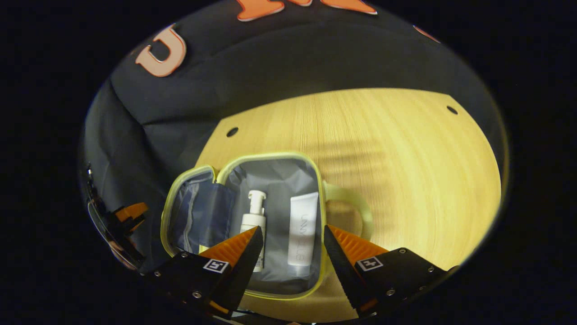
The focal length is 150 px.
Operator: What's the depth of the pale handle in this frame? Not visible? Then just say "N/A".
Robot: 235 millimeters.
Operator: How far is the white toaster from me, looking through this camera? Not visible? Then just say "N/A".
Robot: N/A
Operator: Check whether the camera can see a white pump bottle. (Y/N)
Robot: Y.
Operator: Locate a wooden table with one point. Not visible? Then just say "N/A".
Robot: x=383, y=149
Operator: If I'm looking through this camera, how far away is the spot at x=249, y=258?
Robot: 97 millimeters.
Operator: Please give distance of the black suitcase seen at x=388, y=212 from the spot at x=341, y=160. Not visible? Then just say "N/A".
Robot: N/A
